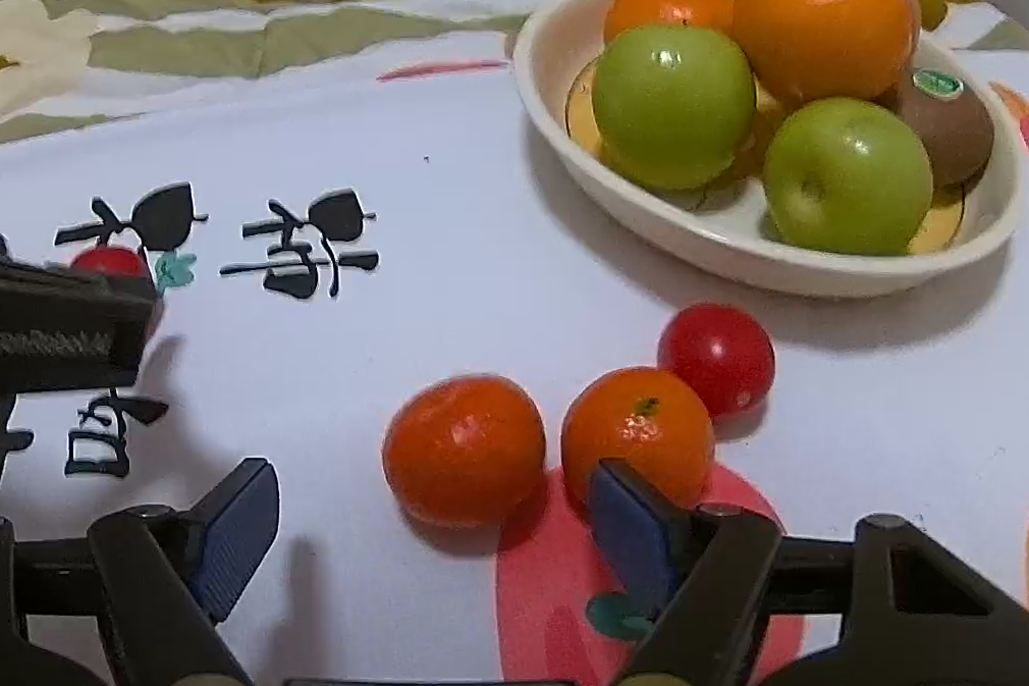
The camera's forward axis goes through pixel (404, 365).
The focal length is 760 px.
Operator: Locate the tangerine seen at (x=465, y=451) in 3D relative to the camera. Output x, y, z in mm, where the axes are x right, y down, z forward.
Robot: (8, 34, 162)
